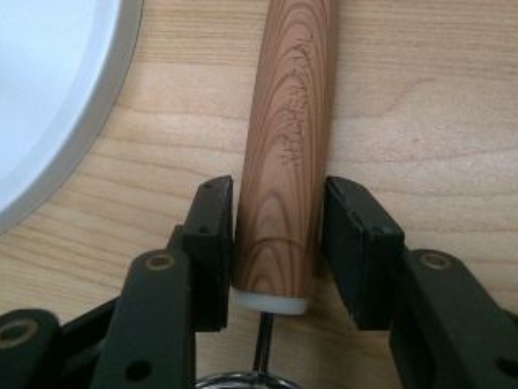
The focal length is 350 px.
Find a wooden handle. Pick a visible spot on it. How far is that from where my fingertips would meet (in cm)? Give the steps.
Where the fingertips would meet: pixel (285, 214), depth ≈ 11.2 cm
Wooden handle: pixel (280, 195), depth ≈ 8.3 cm
Forward = object depth − fingertip depth = 8.3 − 11.2 = -2.9 cm
Right of the fingertips ≈ -0.3 cm
Down from the fingertips ≈ -0.6 cm
Straight-line distance = √(forward² + right² + down²) = √((-2.9)² + (-0.3)² + (-0.6)²) = 3.0 cm
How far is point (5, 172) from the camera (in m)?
0.133
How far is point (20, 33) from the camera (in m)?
0.139
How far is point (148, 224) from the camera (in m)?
0.127
